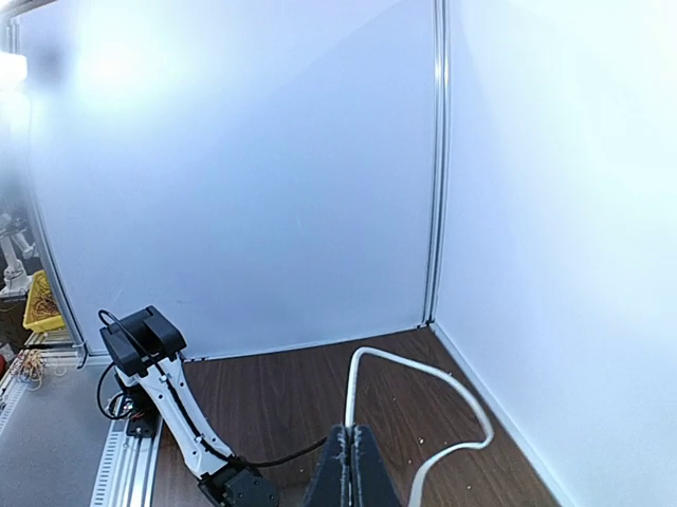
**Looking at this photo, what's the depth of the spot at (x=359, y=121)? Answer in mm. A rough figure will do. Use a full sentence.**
The distance between the camera and the spot at (x=359, y=121) comes out to 781 mm.

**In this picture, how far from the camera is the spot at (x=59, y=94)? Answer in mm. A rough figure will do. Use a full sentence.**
From where the picture was taken, the spot at (x=59, y=94) is about 578 mm away.

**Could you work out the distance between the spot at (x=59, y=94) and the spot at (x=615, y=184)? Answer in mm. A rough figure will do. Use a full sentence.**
The Euclidean distance from the spot at (x=59, y=94) to the spot at (x=615, y=184) measures 1060 mm.

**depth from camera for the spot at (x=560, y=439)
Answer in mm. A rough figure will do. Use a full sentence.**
The range from the camera to the spot at (x=560, y=439) is 506 mm.

